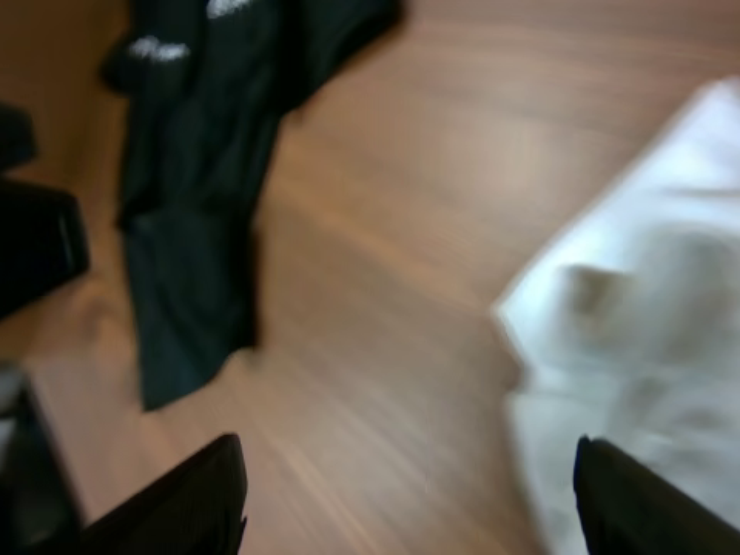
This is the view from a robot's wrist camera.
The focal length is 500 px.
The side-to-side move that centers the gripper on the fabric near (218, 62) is 17.5 cm to the left.
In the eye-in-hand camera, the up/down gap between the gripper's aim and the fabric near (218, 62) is 6.1 cm up.
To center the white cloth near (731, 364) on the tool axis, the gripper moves 11.1 cm to the right and 3.2 cm down.
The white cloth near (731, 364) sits 14.0 cm from the gripper's fingertips.
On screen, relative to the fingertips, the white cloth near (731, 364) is higher.
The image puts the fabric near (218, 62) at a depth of 42.3 cm.
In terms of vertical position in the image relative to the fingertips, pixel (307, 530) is further down.
